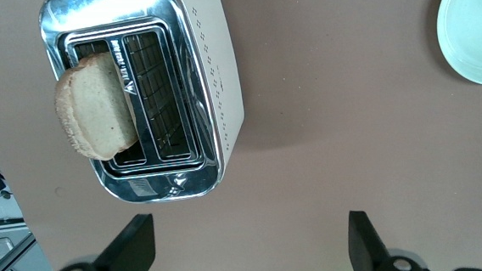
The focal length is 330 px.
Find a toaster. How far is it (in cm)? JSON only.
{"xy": [161, 27], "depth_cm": 31.1}
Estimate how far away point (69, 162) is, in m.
0.589
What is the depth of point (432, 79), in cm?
50.3
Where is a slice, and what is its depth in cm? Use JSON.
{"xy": [91, 108], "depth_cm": 31.8}
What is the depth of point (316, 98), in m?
0.524
